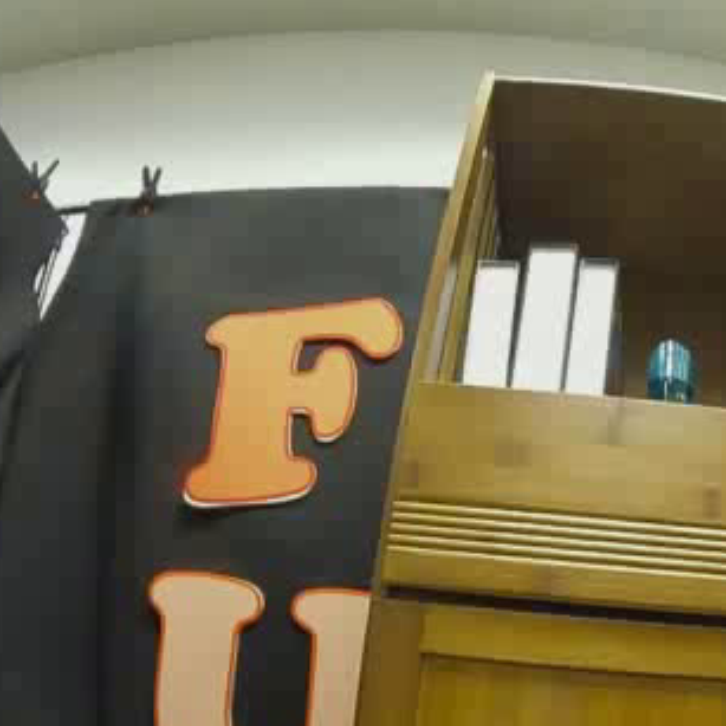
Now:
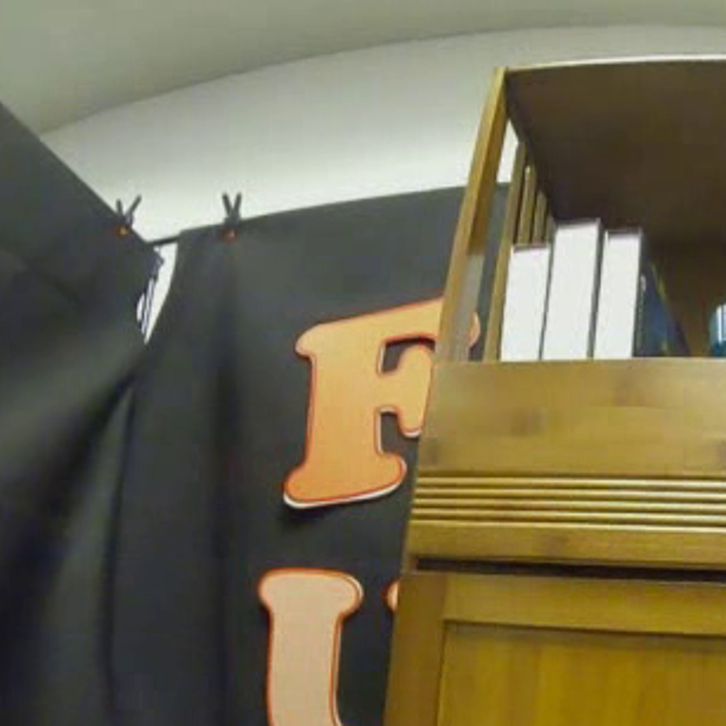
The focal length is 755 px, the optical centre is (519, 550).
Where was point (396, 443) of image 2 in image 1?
[308, 447]
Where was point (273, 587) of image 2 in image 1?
[165, 589]
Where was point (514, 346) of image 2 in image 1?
[479, 369]
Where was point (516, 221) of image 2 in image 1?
[478, 236]
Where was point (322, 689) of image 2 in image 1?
[217, 699]
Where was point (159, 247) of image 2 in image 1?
[67, 216]
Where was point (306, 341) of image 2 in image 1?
[216, 331]
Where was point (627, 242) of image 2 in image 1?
[603, 274]
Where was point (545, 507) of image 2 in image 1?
[531, 542]
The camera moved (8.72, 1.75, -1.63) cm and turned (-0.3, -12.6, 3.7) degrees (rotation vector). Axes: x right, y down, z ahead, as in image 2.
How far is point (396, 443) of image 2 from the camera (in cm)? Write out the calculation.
In image 1: (308, 447)
Lens distortion: too large to triangulate
Depth ≈ 91.7 cm
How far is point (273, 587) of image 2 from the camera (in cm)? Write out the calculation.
In image 1: (165, 589)
Lens distortion: too large to triangulate
Depth ≈ 94.1 cm
